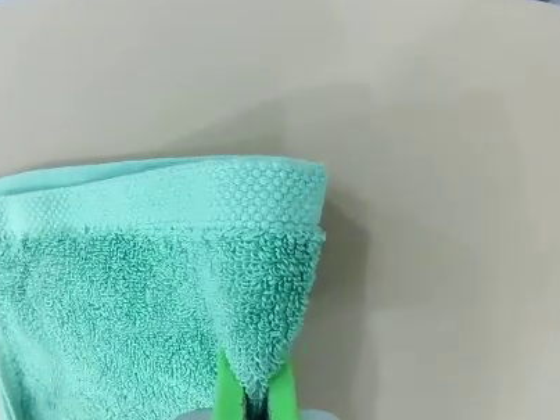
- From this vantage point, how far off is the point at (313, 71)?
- 17.9 centimeters
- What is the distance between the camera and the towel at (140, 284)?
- 16.3 centimeters
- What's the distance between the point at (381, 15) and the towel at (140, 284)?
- 12.8 centimeters
